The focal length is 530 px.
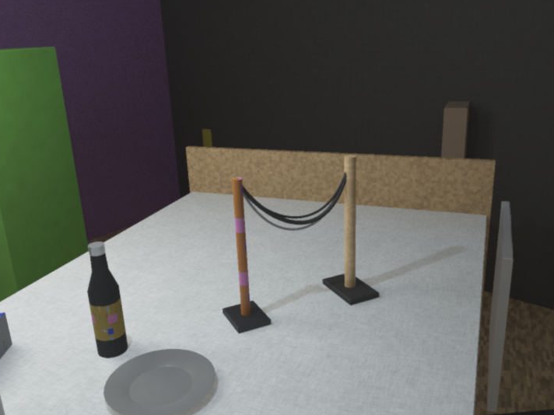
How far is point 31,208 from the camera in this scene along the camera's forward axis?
2.044m

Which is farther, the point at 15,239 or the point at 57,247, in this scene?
the point at 57,247

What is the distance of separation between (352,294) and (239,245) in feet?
1.005

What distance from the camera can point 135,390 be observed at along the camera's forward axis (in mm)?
949

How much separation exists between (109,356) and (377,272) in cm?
68.1

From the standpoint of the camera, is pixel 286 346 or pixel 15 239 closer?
pixel 286 346

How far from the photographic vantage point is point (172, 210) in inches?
75.16

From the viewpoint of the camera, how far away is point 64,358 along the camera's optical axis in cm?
105.8

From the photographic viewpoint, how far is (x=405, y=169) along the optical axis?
70.05 inches

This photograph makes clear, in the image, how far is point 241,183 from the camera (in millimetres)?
1069

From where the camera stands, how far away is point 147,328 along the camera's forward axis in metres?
1.154

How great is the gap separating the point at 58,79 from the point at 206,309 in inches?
53.82

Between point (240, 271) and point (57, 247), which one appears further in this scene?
point (57, 247)

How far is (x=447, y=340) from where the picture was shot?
3.510 feet

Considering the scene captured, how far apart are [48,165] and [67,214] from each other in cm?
23.1

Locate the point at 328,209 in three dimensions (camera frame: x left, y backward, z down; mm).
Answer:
(-115, -1184, 4)

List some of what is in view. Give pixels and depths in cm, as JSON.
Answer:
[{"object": "plate", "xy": [159, 383], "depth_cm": 96.5}, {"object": "bottle", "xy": [106, 305], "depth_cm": 101.8}]

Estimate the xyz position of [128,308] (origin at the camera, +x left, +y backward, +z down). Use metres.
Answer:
(0.345, -1.239, 0.236)
